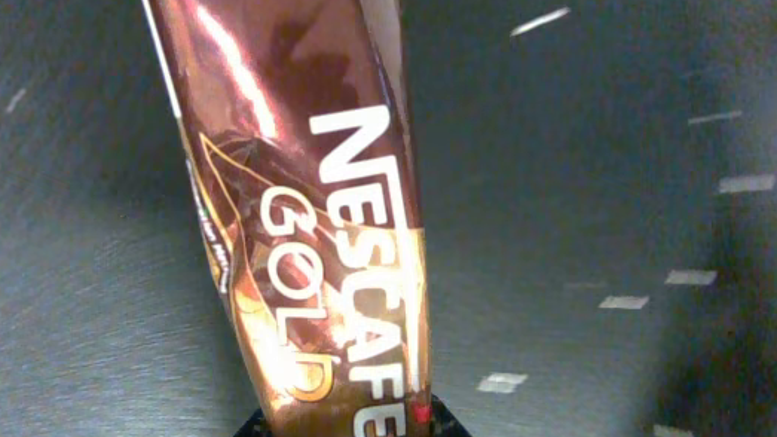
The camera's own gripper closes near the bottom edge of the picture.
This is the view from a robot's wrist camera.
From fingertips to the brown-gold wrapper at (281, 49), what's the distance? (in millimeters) Around 68 millimeters.
